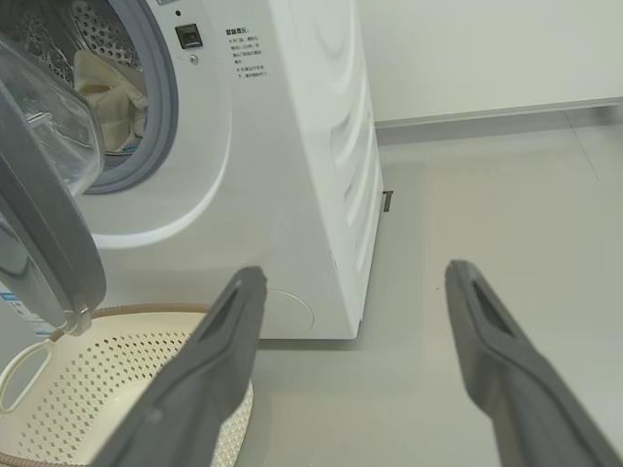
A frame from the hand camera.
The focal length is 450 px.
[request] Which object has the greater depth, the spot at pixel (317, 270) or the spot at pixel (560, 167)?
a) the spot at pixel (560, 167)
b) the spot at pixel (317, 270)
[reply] a
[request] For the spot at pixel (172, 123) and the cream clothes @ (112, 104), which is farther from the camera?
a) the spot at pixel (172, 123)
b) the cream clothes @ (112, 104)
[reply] b
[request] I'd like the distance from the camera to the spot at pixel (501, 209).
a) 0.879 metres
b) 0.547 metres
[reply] a
